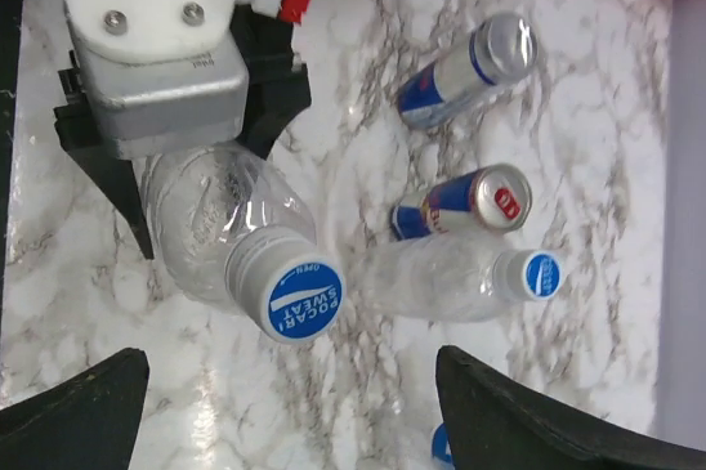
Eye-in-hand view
Operator: find the forward offset of the bottle at column 205, row 227 from the fingertips along the tool axis
Robot: 4.6 centimetres.
Operator: distance left right from fingers to the bottle at column 205, row 227?
Robot: Left: 2.9 centimetres.
Operator: Determine the axial distance between the fingertips and the cap at column 304, row 299.
Robot: 1.1 centimetres.
Operator: Is the cap at column 304, row 299 left or right of the gripper, and by how much?
Robot: Right: 0.5 centimetres.
